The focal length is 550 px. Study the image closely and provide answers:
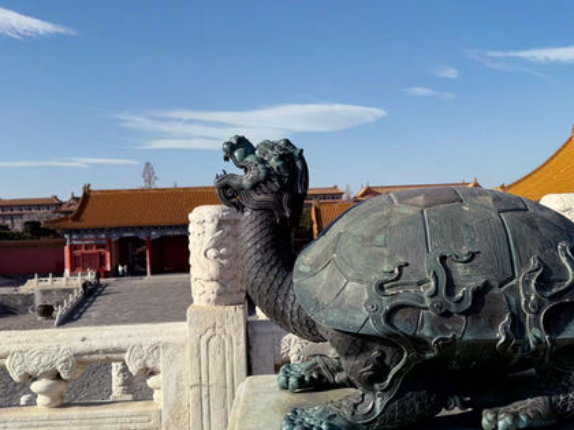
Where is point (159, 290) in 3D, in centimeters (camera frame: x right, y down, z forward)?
(-501, 296, 2150)

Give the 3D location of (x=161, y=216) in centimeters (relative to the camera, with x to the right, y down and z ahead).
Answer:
(-584, 8, 2563)

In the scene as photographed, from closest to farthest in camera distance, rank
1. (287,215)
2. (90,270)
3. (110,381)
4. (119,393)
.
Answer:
(287,215), (119,393), (110,381), (90,270)

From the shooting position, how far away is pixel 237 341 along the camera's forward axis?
2.96 metres

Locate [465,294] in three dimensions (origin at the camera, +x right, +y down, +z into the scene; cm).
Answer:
(55, 25, 170)

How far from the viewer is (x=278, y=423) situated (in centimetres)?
193

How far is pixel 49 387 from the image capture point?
2985mm

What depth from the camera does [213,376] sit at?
297cm

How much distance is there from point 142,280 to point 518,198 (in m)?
23.1

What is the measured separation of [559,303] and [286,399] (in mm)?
1061

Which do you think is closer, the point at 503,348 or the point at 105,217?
the point at 503,348

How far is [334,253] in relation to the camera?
193cm

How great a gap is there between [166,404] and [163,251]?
2360cm

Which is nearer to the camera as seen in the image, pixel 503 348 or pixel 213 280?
pixel 503 348

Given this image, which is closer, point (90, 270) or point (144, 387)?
point (144, 387)

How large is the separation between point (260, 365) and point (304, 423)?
133 centimetres

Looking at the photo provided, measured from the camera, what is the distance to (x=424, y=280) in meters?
1.72

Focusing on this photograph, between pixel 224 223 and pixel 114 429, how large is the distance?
1.26 metres

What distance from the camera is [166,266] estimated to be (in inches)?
1021

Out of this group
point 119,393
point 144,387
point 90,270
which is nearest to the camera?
point 119,393

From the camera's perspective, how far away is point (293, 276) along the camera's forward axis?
2041 mm

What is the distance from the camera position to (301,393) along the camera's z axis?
2220mm

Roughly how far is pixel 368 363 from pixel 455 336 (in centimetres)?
28
